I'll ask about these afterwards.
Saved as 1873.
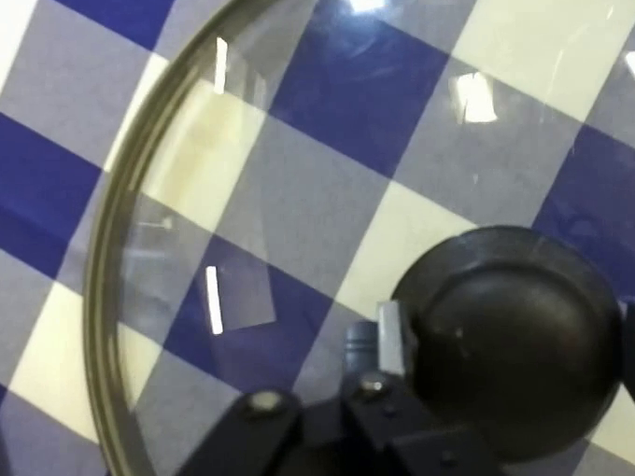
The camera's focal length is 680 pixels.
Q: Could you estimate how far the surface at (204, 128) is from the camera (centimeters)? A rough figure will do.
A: Its depth is about 22 cm.
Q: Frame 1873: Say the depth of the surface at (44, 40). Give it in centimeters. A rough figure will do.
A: Close to 24 cm.
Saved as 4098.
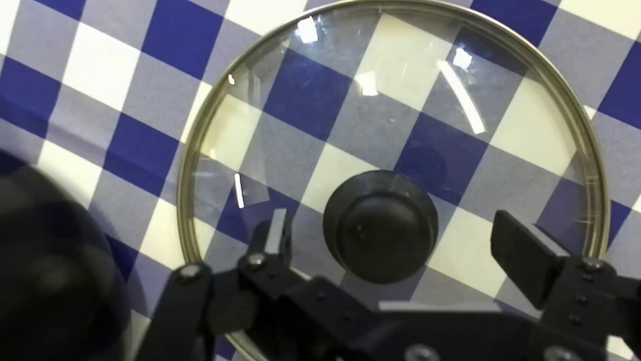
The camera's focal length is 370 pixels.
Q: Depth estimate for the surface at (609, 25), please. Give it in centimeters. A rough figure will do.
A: 20 cm or so.
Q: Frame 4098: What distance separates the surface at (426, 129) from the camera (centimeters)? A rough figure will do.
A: I'd say 22 cm.
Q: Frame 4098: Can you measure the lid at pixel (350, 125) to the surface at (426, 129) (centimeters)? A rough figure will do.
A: Roughly 4 cm.
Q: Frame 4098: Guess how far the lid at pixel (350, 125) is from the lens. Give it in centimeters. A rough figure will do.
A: It's roughly 22 cm from the lens.
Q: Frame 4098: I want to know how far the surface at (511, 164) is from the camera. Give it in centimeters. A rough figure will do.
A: It's about 21 cm away.
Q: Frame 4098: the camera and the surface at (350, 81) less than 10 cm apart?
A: No
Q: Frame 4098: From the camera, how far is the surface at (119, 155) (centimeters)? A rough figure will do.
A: Estimated at 24 cm.
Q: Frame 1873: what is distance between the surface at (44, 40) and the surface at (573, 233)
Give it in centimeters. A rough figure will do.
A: They're about 18 cm apart.
